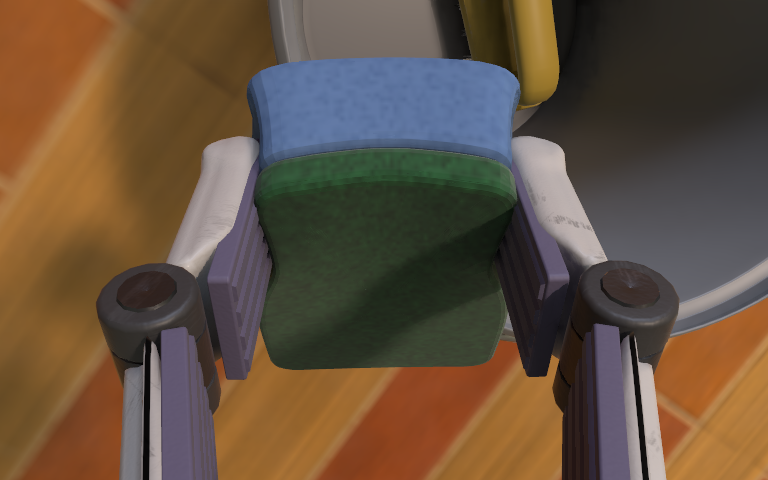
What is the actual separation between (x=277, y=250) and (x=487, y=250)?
0.137 ft

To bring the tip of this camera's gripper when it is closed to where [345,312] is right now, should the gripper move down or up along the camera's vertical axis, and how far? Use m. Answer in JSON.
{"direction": "down", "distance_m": 0.021}

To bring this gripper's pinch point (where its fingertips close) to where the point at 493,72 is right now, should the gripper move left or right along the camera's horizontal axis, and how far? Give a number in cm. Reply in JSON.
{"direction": "right", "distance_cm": 2.2}

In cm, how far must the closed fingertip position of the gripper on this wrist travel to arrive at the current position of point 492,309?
4.3

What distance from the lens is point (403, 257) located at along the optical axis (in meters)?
0.145

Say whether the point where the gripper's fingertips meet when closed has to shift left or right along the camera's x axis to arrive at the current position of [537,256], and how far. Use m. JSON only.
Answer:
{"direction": "right", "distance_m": 0.025}

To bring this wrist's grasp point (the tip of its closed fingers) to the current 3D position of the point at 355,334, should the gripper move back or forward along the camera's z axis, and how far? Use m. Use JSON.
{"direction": "forward", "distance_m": 0.042}

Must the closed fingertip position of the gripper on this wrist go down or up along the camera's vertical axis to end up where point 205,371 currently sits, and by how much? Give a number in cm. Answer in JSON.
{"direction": "down", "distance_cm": 2.4}

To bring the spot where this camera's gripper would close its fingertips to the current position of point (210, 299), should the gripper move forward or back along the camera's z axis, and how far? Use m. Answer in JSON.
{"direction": "back", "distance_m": 0.029}

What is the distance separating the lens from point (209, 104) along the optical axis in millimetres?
470

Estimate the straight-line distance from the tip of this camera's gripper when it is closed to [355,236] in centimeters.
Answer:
0.6

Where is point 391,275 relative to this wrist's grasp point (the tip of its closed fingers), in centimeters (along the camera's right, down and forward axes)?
(0.2, 1.1, 1.5)

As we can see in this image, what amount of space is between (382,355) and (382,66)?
0.289 ft

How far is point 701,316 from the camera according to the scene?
29.3 cm

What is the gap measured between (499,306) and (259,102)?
7.4cm

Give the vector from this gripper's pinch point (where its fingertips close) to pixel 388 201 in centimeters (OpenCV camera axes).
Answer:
(0.1, -0.4, -0.9)

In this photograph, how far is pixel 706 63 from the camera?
389 millimetres

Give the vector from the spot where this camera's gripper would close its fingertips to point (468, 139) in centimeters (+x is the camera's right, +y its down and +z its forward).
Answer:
(1.6, -1.5, -1.1)

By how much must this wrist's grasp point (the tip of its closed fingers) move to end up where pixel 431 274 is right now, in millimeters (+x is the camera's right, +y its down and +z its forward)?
(10, 11, 14)

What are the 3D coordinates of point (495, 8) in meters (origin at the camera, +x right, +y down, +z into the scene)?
(0.074, -0.155, 0.455)
